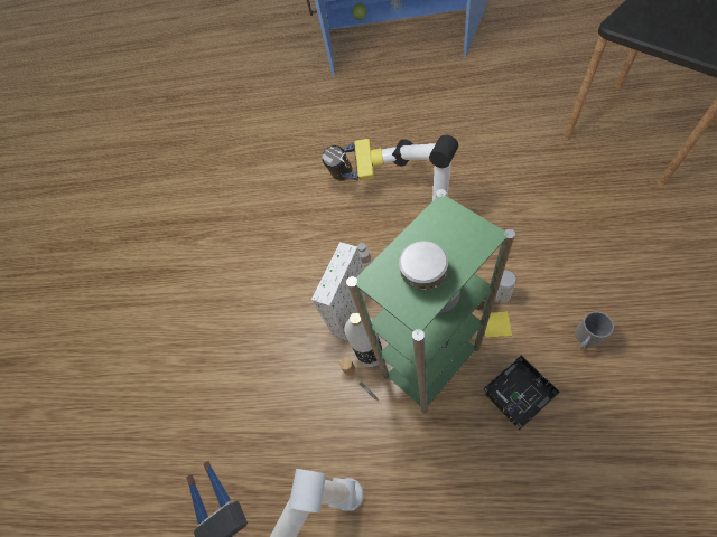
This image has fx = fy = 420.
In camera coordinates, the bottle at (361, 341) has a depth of 1.16 m.
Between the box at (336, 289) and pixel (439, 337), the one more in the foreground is pixel (439, 337).
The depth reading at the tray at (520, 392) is 1.25 m.
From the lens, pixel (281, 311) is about 1.51 m away.
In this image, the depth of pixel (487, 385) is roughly 1.24 m.
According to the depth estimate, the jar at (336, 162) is 1.44 m from the camera.
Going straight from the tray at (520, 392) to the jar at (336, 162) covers 0.94 m.
